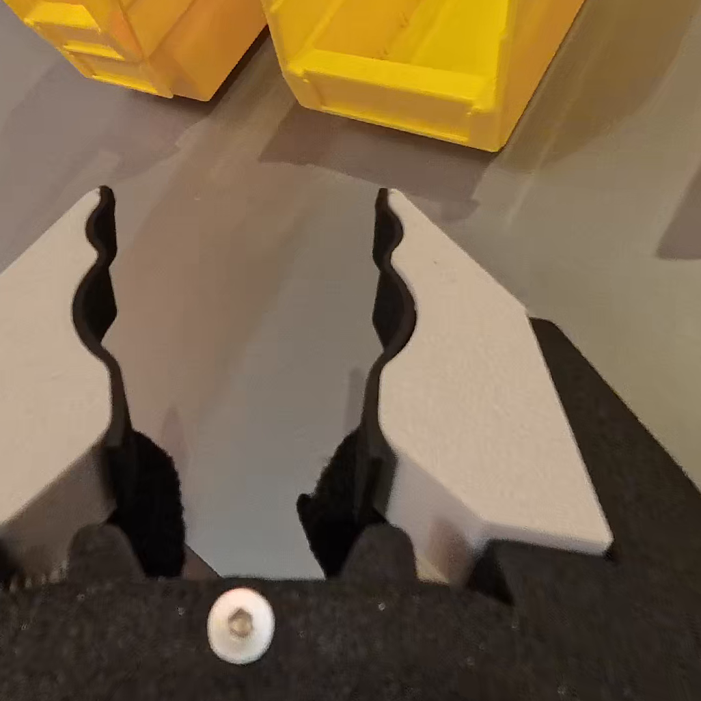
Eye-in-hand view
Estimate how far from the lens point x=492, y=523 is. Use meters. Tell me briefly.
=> Seen from the camera, point x=492, y=523 lies at a depth of 0.070 meters.
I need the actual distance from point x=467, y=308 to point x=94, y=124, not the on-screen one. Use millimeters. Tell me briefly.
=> A string stretched from point x=467, y=308 to point x=94, y=124 would measure 330 millimeters.
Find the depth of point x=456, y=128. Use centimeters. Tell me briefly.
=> The camera is separated from point x=456, y=128 by 21.8 centimeters.
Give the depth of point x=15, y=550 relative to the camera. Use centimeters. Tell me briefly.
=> The camera is separated from point x=15, y=550 by 6.2 centimeters.
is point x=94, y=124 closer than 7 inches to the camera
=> No.
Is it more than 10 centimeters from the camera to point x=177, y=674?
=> No.
